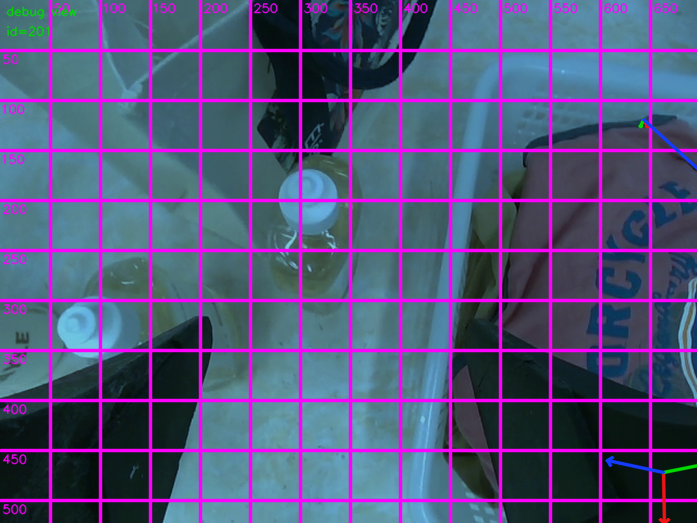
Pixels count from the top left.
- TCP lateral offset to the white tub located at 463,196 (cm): 8.3 to the right
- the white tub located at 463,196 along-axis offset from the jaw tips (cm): 14.3
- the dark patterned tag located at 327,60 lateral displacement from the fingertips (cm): 0.7 to the left
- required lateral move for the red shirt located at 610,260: right
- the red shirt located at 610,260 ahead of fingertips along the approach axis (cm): 9.2
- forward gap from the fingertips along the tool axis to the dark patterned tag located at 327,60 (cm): 14.7
